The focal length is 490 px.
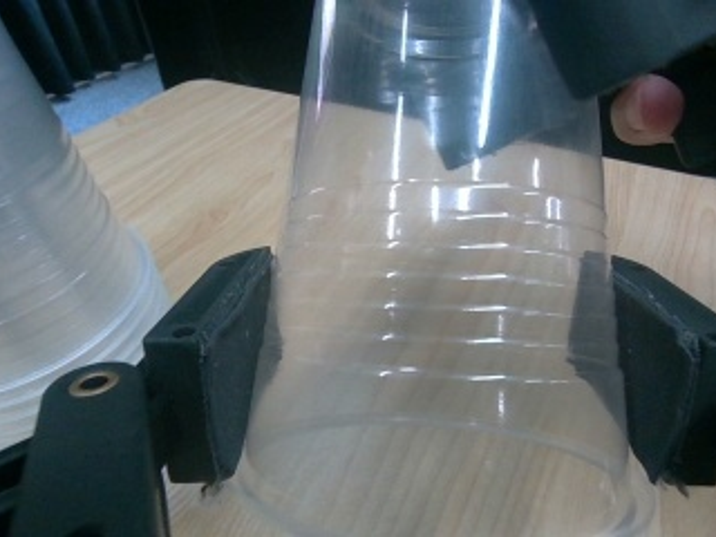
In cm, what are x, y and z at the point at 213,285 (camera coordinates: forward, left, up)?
(8.8, 2.5, -0.3)

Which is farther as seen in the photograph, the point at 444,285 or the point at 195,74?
the point at 195,74

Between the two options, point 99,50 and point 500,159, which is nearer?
point 500,159

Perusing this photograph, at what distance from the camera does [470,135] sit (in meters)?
0.077

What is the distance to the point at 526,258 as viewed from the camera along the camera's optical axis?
0.241 ft

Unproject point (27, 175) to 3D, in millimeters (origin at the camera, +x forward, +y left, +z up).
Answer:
(107, 71, 20)

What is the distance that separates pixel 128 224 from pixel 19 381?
0.735 feet

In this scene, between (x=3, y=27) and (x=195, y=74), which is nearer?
(x=3, y=27)

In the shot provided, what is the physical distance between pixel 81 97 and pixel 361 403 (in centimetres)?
242.9

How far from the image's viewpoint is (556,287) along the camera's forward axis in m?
0.073

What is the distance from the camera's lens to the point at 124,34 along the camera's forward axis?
2271mm

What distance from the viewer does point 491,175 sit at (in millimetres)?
76

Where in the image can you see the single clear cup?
(444, 336)

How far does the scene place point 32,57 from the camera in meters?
1.955

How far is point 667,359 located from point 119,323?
0.410 ft

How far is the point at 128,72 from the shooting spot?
2.289 m

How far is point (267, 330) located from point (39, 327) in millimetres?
61

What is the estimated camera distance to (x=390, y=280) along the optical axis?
77 mm
